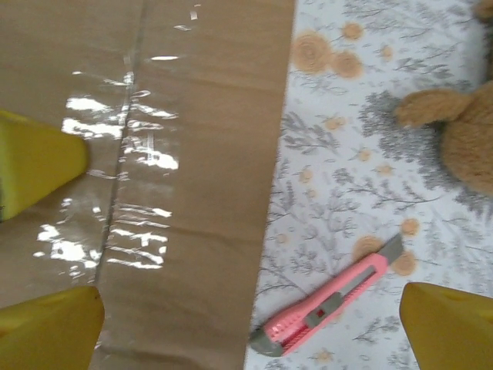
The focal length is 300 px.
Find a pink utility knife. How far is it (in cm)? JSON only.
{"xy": [331, 305], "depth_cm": 29.3}
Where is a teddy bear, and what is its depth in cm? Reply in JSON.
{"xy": [462, 131], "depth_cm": 28.6}
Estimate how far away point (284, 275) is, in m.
0.299
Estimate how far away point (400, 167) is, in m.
0.326
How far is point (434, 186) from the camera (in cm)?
33.1
